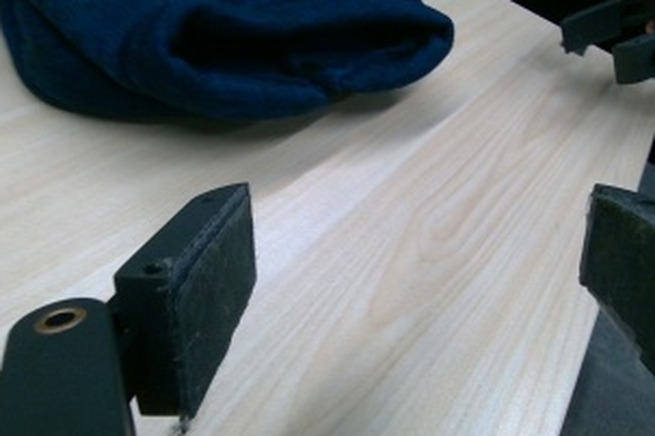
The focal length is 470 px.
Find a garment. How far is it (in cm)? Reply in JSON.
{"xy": [195, 20], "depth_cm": 16.4}
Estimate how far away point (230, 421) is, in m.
0.13
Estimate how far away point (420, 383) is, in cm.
15.2
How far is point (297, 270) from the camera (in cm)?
16.8
